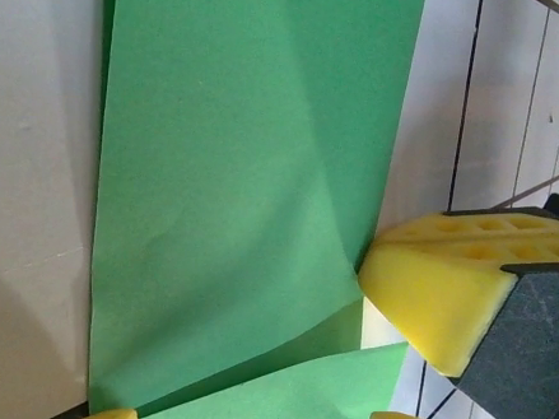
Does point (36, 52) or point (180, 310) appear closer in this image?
point (36, 52)

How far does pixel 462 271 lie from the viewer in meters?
0.133

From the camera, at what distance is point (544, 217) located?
0.171 m

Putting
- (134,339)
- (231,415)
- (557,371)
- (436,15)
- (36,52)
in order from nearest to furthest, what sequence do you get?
(36,52) < (134,339) < (231,415) < (557,371) < (436,15)

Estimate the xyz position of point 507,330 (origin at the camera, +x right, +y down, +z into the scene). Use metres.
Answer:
(0.059, 0.031, 0.132)

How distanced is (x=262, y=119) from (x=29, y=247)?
2.18 inches

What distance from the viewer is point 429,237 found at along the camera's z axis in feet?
0.505

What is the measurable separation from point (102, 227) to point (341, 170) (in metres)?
0.073

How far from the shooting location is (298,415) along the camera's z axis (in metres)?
0.136

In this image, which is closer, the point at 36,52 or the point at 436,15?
the point at 36,52

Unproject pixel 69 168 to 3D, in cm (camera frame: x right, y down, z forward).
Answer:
(-3.2, -0.6, 7.4)

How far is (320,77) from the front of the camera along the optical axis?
0.401ft

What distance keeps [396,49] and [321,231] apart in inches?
2.25

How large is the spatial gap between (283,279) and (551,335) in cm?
7.2

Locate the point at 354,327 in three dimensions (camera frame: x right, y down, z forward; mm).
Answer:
(24, 38, 161)

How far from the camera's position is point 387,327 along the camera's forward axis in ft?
0.605

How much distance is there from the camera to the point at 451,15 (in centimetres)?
17.5

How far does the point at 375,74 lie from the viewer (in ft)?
0.464

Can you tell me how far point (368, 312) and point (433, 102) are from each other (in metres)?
0.075

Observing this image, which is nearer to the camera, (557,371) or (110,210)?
(110,210)

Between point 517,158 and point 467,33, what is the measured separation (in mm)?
114

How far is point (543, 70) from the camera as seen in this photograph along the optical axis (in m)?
0.285

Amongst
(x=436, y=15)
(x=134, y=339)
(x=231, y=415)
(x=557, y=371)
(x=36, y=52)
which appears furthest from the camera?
(x=436, y=15)
